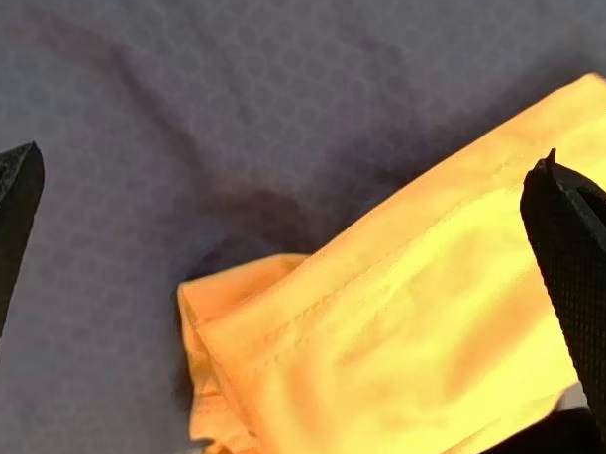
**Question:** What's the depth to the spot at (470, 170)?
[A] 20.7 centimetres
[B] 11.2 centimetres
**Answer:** A

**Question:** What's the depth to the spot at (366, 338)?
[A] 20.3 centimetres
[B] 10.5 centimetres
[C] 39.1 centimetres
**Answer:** A

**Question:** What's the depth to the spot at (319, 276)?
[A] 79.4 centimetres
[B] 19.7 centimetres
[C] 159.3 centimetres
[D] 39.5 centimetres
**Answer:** B

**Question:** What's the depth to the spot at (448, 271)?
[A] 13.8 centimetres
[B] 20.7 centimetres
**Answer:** B

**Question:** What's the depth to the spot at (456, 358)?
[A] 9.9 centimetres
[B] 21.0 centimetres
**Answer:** B

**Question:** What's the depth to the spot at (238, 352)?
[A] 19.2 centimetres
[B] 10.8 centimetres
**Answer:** A

